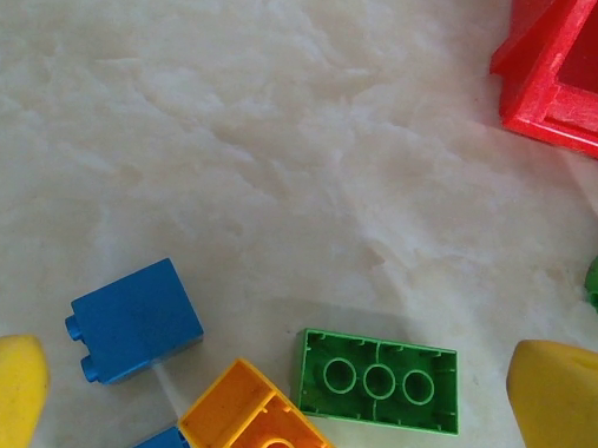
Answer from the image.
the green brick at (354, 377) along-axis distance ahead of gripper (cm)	6.1
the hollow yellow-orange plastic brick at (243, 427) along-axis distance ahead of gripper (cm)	3.1
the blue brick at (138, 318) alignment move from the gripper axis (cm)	left by 5.0; down by 4.2
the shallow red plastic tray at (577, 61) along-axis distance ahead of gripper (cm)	22.7
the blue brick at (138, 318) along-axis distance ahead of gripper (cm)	6.0
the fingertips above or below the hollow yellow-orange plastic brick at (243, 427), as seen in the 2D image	above
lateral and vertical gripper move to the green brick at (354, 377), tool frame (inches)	right by 1.2; down by 2.8
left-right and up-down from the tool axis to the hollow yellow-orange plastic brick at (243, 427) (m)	left by 0.011; down by 0.061
